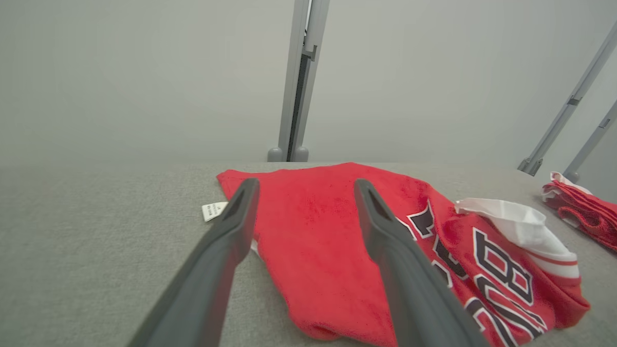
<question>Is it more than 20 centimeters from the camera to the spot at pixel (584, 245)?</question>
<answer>Yes</answer>
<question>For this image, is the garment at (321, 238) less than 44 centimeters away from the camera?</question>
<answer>Yes</answer>
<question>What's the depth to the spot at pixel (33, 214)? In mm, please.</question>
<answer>About 233 millimeters</answer>
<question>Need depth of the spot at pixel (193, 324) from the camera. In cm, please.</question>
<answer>About 5.7 centimeters</answer>
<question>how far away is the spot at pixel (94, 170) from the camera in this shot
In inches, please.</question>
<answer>About 12.0 inches</answer>
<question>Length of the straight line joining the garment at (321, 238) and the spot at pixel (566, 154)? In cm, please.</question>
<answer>About 138.2 centimeters</answer>
